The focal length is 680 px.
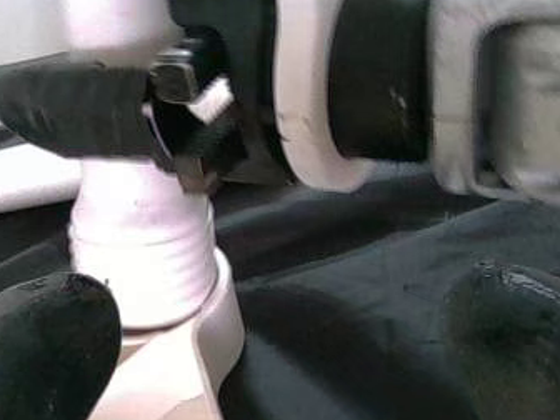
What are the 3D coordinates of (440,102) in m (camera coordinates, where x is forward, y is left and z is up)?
(0.149, -0.034, 0.022)

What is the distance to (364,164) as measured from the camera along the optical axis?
6.83 inches

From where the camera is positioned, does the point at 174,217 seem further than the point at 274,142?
Yes

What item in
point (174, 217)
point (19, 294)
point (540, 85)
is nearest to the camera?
point (19, 294)

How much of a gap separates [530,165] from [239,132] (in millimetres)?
67

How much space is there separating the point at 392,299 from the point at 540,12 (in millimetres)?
199

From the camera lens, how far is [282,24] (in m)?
0.15

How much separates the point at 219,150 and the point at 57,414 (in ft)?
0.33

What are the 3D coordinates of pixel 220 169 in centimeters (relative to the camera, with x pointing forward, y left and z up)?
(17.0, 1.5, 1.0)

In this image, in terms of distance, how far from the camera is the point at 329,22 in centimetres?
15.1

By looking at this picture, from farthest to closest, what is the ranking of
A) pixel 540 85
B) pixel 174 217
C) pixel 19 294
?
1. pixel 174 217
2. pixel 540 85
3. pixel 19 294

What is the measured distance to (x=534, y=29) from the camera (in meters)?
0.14

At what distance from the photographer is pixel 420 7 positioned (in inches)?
5.80

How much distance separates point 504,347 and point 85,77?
0.436ft

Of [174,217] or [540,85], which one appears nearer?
[540,85]

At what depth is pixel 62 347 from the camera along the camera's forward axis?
0.08 meters

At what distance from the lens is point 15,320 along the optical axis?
0.07 meters

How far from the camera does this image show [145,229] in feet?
0.81

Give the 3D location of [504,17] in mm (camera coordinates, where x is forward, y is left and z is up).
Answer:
(139, -43, 37)

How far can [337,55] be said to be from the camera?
0.15 m

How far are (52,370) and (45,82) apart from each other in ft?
0.43

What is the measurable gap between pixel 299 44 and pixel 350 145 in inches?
1.03
